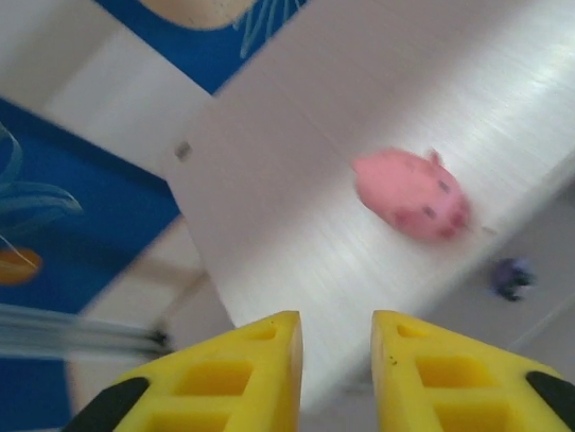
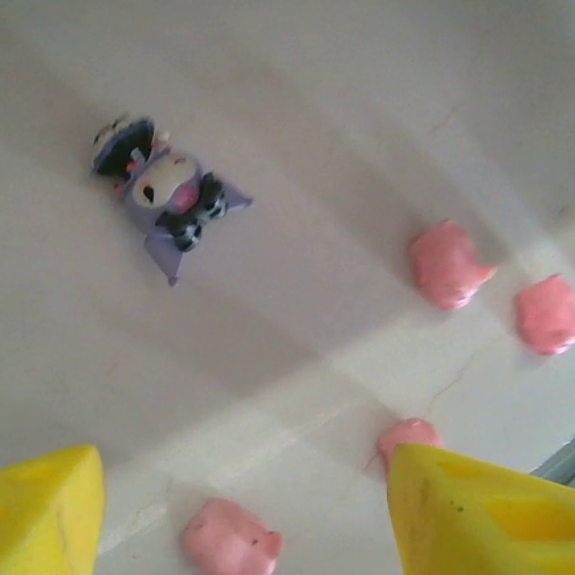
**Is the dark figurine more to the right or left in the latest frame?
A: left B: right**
A: left

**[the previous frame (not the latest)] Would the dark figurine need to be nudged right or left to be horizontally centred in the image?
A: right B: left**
B: left

